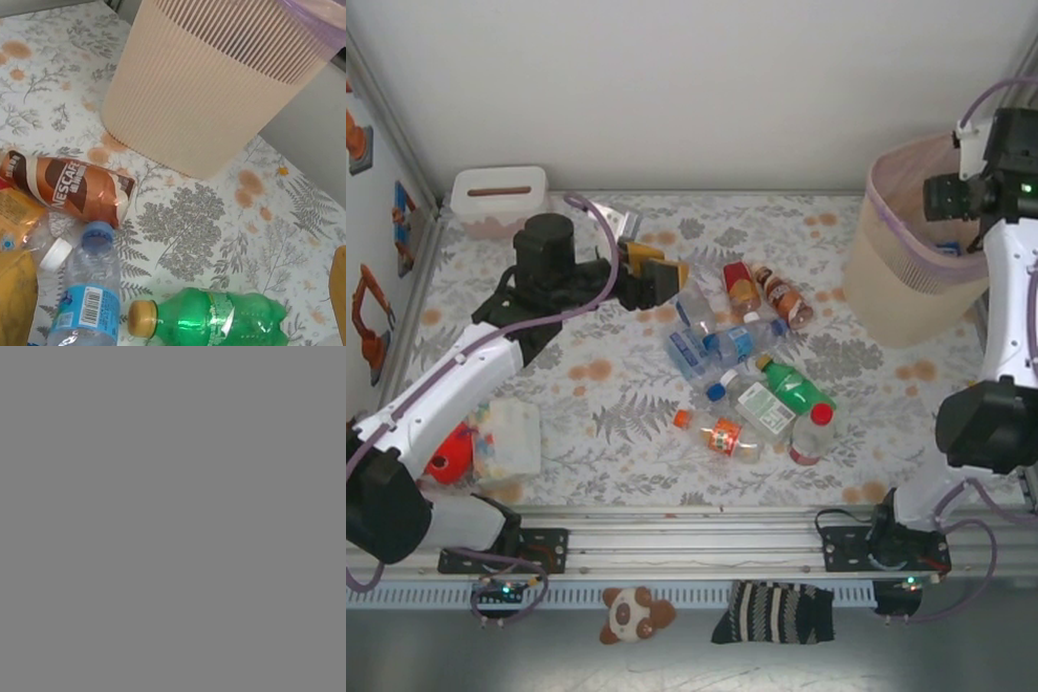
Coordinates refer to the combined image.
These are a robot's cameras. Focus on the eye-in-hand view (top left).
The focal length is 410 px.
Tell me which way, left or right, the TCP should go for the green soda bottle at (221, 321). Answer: right
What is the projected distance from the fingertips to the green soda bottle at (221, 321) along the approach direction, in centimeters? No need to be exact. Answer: around 19 centimeters
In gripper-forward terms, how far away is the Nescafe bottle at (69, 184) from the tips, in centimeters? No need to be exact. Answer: around 27 centimeters
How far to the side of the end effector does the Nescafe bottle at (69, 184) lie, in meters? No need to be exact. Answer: 0.11 meters to the left
